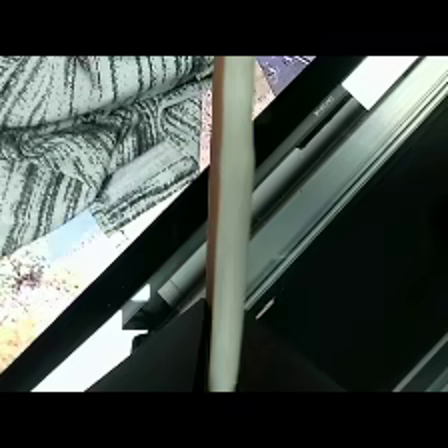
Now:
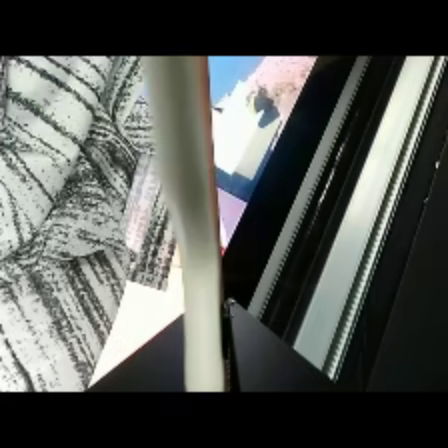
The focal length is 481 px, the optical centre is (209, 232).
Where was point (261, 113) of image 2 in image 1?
out of view
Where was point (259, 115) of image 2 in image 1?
out of view
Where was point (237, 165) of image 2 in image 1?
out of view
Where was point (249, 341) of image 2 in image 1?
on the gripper
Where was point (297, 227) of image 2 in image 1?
out of view
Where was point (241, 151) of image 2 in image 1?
out of view
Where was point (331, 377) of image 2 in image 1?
on the gripper
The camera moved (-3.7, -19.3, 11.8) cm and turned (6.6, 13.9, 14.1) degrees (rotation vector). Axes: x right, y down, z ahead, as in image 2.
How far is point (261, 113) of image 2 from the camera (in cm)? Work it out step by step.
Match in image 1: out of view, so can't triangulate
Depth by eye ≈ 37.9 cm
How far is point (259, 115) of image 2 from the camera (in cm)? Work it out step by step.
Match in image 1: out of view, so can't triangulate
Depth by eye ≈ 37.8 cm
